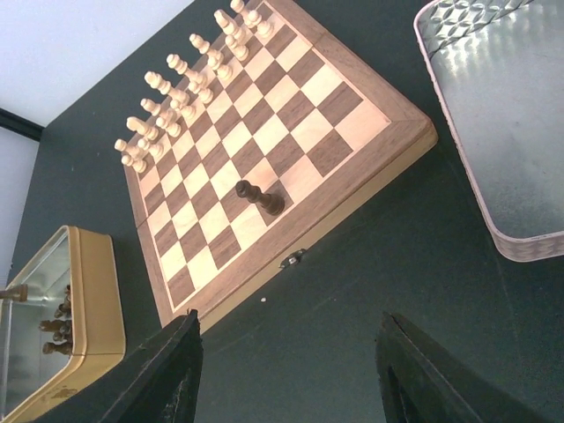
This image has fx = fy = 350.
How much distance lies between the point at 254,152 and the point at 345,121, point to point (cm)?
9.0

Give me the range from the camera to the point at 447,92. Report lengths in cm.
25.1

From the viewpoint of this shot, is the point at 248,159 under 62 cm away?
yes

